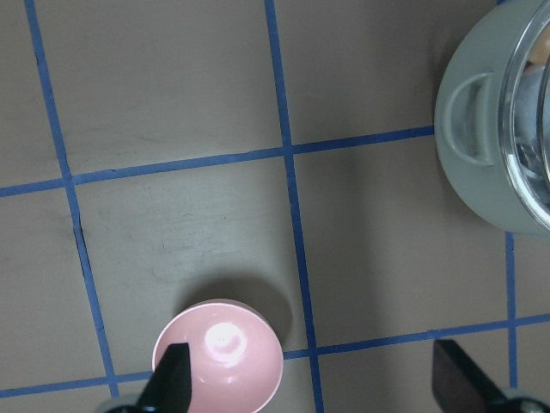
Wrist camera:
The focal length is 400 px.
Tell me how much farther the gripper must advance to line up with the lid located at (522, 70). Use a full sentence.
Only counting the approach direction, the lid located at (522, 70) is forward of the fingertip plane by 15.2 cm.
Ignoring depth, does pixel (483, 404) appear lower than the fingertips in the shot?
Yes.
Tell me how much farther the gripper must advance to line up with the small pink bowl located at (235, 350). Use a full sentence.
Only counting the approach direction, the small pink bowl located at (235, 350) is forward of the fingertip plane by 28.6 cm.
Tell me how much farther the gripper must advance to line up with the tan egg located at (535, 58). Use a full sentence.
Only counting the approach direction, the tan egg located at (535, 58) is forward of the fingertip plane by 18.0 cm.
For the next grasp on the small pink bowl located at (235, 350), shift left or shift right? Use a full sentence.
The small pink bowl located at (235, 350) lies to the gripper's left.
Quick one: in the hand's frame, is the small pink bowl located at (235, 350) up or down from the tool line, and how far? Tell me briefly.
Go 13.8 cm down.
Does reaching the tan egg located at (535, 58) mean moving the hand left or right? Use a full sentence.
To line up with the tan egg located at (535, 58), the gripper must shift right.
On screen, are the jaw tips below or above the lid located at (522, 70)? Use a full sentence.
The jaw tips appear below the lid located at (522, 70) in the photo.
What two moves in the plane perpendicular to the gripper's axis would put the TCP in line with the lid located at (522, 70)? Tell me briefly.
It's 17.2 cm right and 14.5 cm up.
